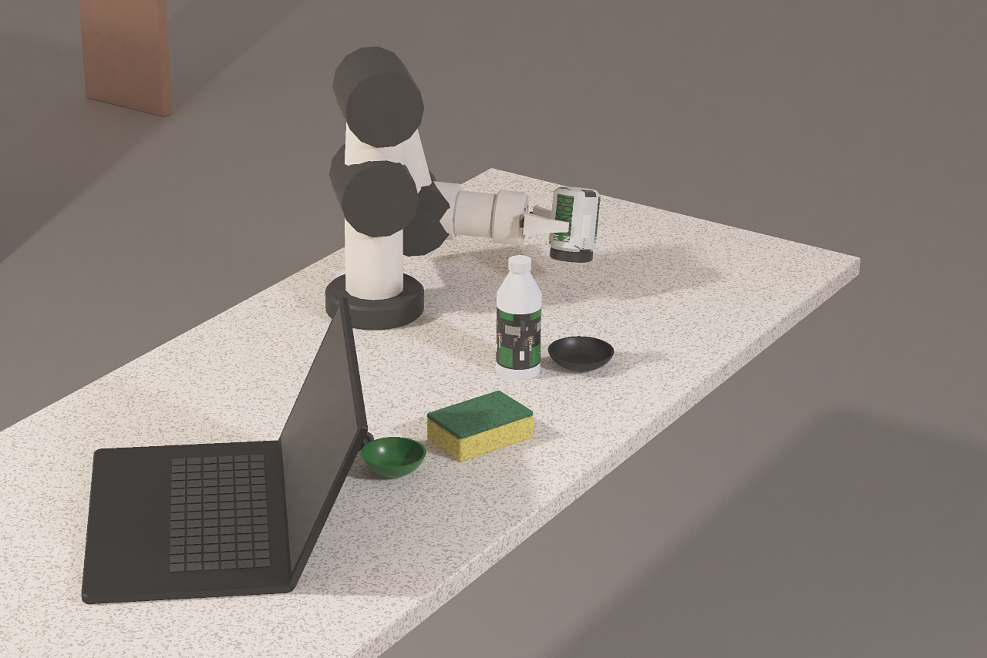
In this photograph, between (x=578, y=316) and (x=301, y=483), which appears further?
(x=578, y=316)

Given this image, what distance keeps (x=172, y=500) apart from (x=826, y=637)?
1416 millimetres

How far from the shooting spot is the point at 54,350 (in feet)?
14.800

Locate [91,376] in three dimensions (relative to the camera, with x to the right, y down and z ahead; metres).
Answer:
(-0.821, 0.097, 4.402)

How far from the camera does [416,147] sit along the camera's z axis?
9.774 feet

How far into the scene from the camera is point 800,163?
556.6 cm

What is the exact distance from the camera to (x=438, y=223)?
3056mm

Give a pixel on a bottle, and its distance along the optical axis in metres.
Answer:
[518,322], 2.829 metres

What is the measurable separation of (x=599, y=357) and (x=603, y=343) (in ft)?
0.068

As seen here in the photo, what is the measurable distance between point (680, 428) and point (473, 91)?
2.064 meters

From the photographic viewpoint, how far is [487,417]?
2.683m

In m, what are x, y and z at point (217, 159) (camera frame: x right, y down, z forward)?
(-0.709, -0.437, 5.544)

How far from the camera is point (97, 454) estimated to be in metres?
2.637

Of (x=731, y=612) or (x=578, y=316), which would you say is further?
(x=731, y=612)

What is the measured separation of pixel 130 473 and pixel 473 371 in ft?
1.689

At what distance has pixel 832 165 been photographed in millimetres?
5559

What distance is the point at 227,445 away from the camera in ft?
8.738

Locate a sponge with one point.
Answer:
(480, 425)
